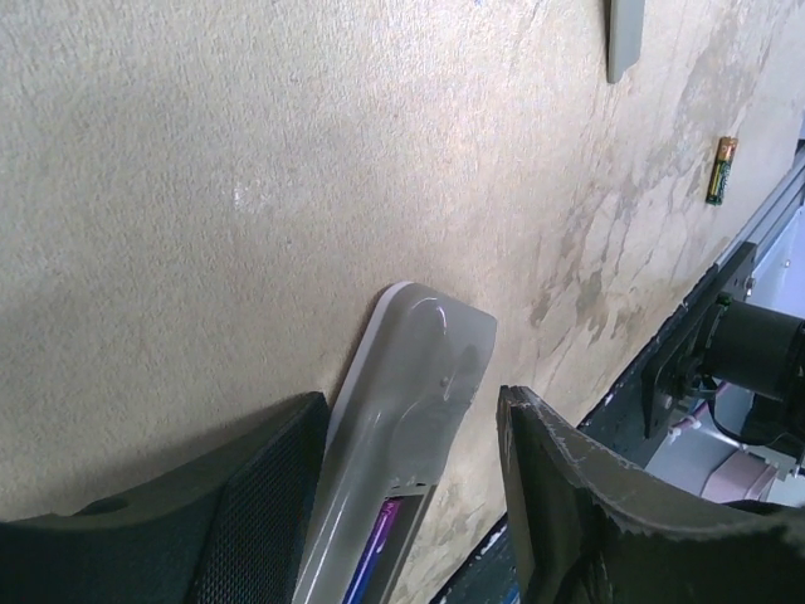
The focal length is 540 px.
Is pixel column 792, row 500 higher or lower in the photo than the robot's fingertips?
Pixel column 792, row 500 is lower in the photo.
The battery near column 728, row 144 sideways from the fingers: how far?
18.9 cm right, approximately.
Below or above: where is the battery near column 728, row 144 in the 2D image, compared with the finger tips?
The battery near column 728, row 144 appears above the finger tips in the 2D image.
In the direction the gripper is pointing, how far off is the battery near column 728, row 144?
It's 22.4 cm.
